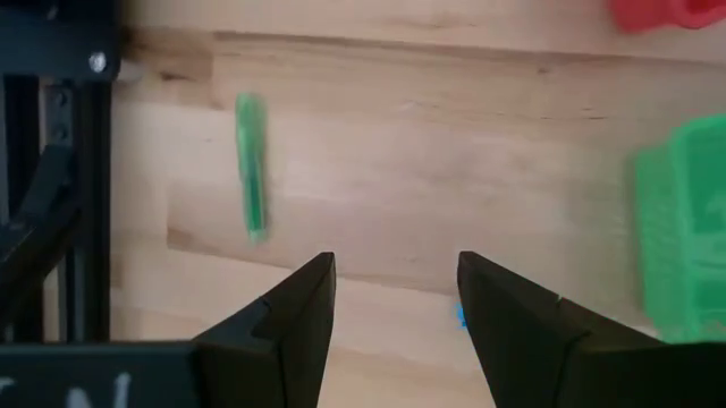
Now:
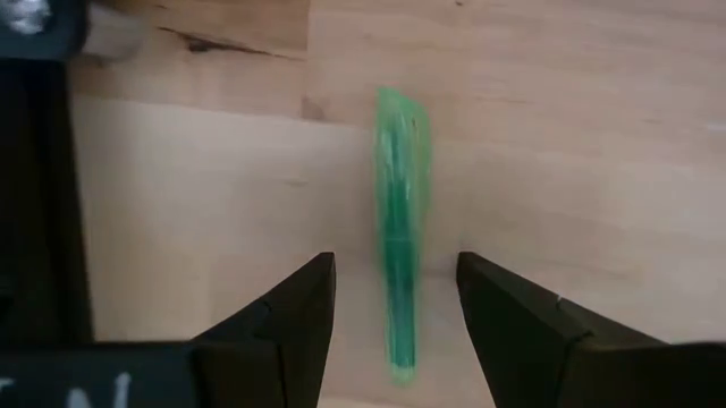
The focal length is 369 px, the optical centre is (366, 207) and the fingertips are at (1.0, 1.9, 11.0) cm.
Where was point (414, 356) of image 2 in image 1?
[264, 221]
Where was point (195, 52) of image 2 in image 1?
[166, 80]
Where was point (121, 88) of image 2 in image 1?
[133, 95]
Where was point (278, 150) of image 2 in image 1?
[200, 124]
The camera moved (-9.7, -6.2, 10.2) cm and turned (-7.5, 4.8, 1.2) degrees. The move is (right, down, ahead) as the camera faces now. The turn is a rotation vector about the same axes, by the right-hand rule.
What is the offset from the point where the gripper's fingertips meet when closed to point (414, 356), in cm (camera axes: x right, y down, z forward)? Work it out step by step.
In image 1: (264, 221)
Lens distortion: small
With the camera's turn undone = (264, 221) rotated by (7.5, -4.8, -1.2) degrees = (229, 175)
Shift in x = 229 - 414 = -185 px
Pixels from centre = 229 - 366 = -137 px
Depth = (focal length · move right - pixels from centre · move ahead) / shift = (369 · (-9.7) - (-137) · 10.2) / (-185) = (-3579.3 - (-1397.4)) / (-185) = -2181.9 / (-185) = 11.8 cm
Right of the camera = (x - centre x) · depth / focal length = (414 - 366) · 11.8 / 369 = 1.5 cm
Down from the camera = (y - centre y) · depth / focal length = (356 - 207) · 11.8 / 369 = 4.8 cm
Offset = (right, down, depth) - fingertips = (1.5, 4.8, 11.8) - (1.0, 1.9, 11.0) = (0.5, 2.9, 0.8) cm
Between the fingers? no
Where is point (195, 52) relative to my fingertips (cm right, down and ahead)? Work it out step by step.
In image 1: (166, 80)
Lens distortion: small
With the camera's turn undone = (166, 80) rotated by (7.5, -4.8, -1.2) degrees = (107, 20)
Shift in x = 107 - 195 = -88 px
Pixels from centre = 107 - 366 = -259 px
Depth = (focal length · move right - pixels from centre · move ahead) / shift = (369 · (-9.7) - (-259) · 10.2) / (-88) = (-3579.3 - (-2641.8)) / (-88) = -937.5 / (-88) = 10.7 cm
Right of the camera = (x - centre x) · depth / focal length = (195 - 366) · 10.7 / 369 = -5.0 cm
Down from the camera = (y - centre y) · depth / focal length = (52 - 207) · 10.7 / 369 = -4.5 cm
Offset = (right, down, depth) - fingertips = (-5.0, -4.5, 10.7) - (1.0, 1.9, 11.0) = (-6.0, -6.4, -0.3) cm
Between the fingers? no
